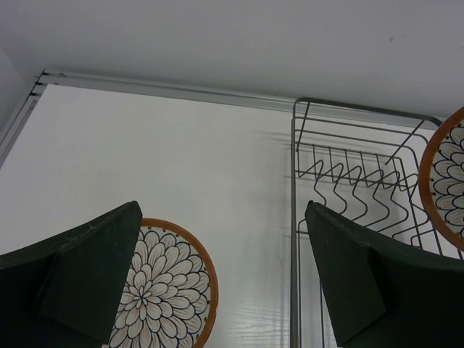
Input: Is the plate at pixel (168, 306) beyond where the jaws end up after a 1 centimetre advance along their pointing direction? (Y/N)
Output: Y
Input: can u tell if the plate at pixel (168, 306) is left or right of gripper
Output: left
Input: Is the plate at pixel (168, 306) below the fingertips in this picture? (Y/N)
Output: Y
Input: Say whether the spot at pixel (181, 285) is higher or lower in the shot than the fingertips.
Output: lower
